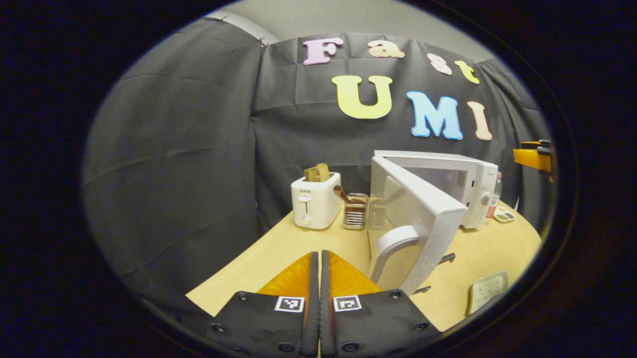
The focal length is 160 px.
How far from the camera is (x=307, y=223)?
0.504m

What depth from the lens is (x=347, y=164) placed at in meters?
0.854

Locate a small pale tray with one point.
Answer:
[489,288]

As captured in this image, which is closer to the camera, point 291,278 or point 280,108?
point 291,278

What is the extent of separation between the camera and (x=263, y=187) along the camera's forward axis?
0.955m

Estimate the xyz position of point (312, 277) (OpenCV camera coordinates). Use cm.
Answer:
(-0.4, 7.8, 9.5)

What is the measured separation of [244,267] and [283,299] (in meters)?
0.333

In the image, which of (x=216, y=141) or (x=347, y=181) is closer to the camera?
(x=216, y=141)

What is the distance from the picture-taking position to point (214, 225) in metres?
0.593

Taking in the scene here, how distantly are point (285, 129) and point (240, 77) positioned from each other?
495 mm

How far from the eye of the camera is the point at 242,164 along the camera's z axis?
780 mm

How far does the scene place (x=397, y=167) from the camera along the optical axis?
0.829 ft

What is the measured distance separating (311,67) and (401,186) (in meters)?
1.040

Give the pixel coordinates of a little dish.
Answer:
(503, 215)

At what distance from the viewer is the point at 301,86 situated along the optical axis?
78.5cm

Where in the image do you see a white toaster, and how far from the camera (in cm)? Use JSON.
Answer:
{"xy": [316, 201], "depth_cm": 47.8}

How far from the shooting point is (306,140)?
0.852 metres

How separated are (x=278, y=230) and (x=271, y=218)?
1.834 ft

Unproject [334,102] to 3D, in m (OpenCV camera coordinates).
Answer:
(0.088, -0.502, 0.773)

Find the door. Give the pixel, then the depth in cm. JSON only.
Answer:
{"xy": [423, 209], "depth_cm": 11.3}

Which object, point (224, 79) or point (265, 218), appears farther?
point (265, 218)
